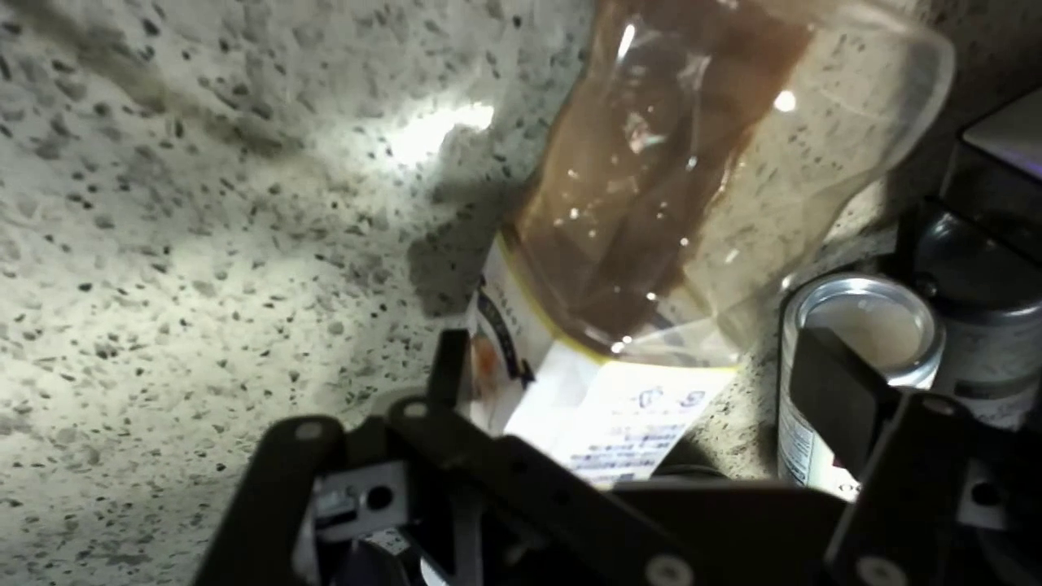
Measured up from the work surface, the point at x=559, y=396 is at 5.0 cm.
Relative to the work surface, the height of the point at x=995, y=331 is 4.7 cm.
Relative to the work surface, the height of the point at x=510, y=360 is 3.6 cm.
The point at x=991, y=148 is 3.2 cm above the work surface.
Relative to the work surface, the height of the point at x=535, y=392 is 4.7 cm.
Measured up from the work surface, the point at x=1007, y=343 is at 4.9 cm.
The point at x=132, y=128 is 0.0 cm above the work surface.
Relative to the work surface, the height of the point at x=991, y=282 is 4.0 cm.
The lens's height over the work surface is 13.1 cm.
